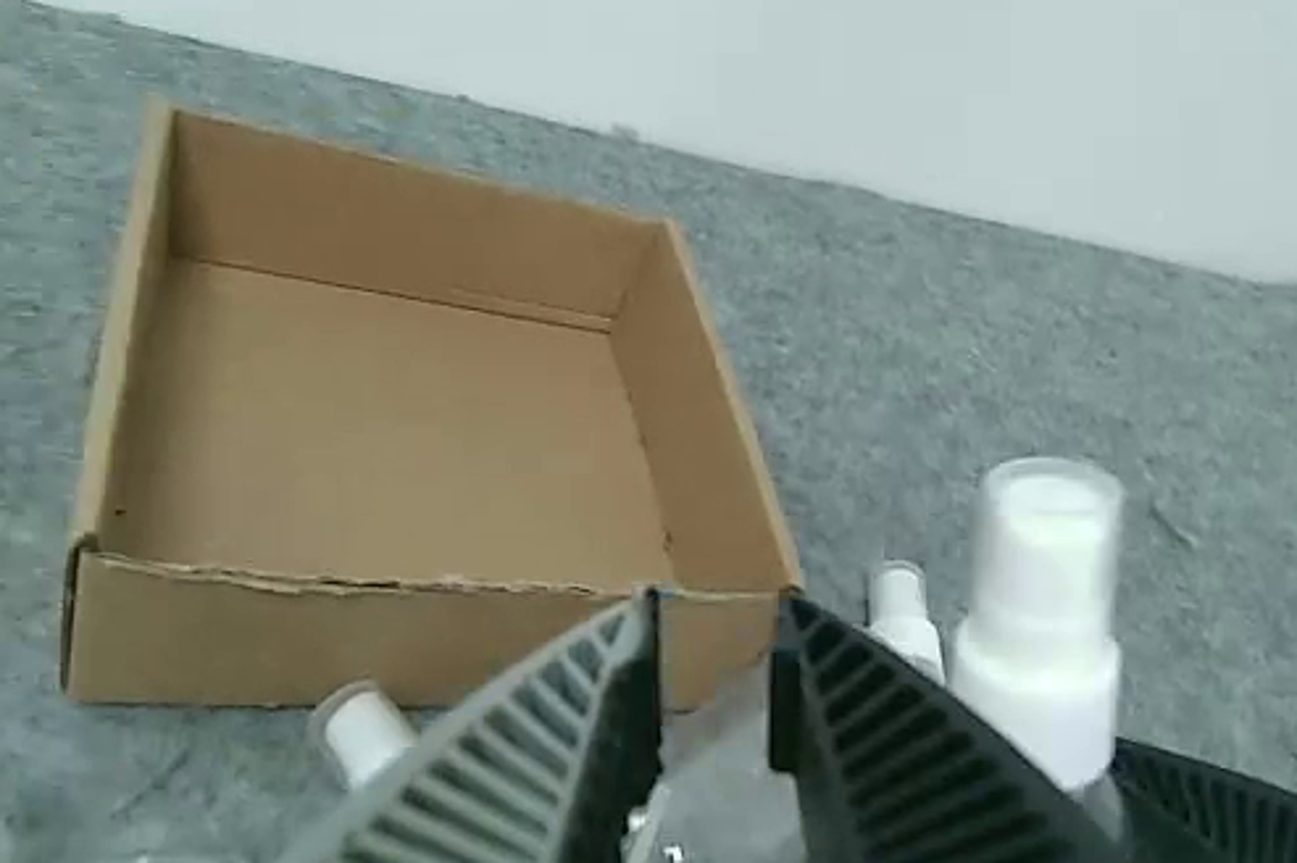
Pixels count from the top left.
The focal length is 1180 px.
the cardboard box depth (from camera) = 35cm
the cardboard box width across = 16cm
